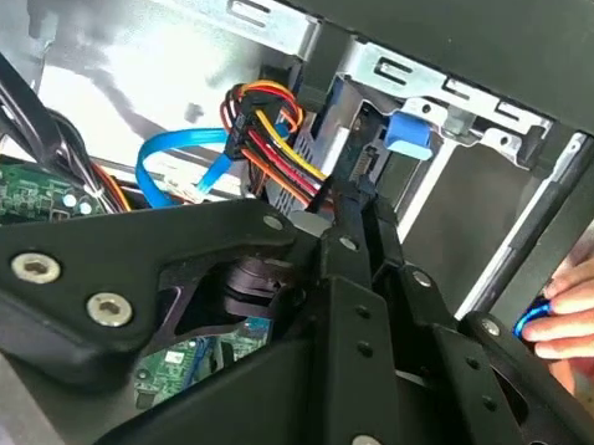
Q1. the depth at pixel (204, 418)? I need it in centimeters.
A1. 6.5 cm.

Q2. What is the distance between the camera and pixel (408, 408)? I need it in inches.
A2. 3.2 in.

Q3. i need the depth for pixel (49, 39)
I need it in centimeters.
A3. 23.4 cm.

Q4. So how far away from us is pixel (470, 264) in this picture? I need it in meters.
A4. 0.224 m.

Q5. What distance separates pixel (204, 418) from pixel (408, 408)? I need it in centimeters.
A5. 3.6 cm.

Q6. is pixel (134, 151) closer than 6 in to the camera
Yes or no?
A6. No.

